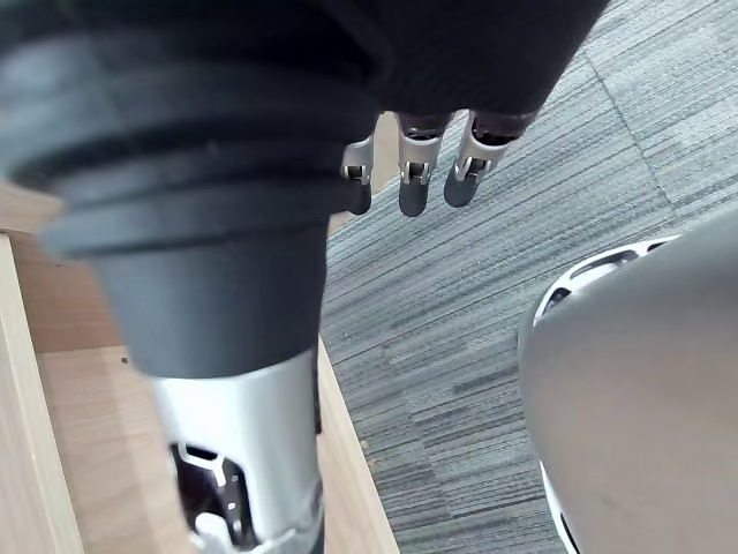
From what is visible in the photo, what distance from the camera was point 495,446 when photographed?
565mm

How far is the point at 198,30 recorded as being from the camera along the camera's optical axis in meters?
0.036

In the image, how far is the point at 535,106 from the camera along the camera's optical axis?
8.8 cm

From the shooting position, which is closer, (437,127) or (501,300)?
(437,127)

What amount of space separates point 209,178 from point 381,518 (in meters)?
0.714

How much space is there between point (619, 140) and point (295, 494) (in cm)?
66.2

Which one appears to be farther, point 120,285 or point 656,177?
point 656,177

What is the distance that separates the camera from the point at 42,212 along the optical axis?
12.06 inches

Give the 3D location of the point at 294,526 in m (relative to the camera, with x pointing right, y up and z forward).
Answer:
(-0.011, -0.042, 0.062)

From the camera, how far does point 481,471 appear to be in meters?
0.571

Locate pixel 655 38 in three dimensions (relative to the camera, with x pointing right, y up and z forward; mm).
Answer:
(445, 380, 508)

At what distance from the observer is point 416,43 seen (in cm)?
5.4

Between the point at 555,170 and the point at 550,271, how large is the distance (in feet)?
0.529

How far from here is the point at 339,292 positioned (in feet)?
2.272

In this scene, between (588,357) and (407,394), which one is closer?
(588,357)

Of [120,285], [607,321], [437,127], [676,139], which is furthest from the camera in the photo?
[676,139]

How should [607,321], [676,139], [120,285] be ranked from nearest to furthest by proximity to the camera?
[120,285]
[607,321]
[676,139]

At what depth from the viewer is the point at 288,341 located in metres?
0.052

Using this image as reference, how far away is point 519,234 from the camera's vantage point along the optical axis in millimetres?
565

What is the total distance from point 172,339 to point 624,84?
28.02 inches

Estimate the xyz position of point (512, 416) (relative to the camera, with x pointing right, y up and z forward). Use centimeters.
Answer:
(24.5, -19.9, 55.7)

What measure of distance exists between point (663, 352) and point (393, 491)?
0.602 metres
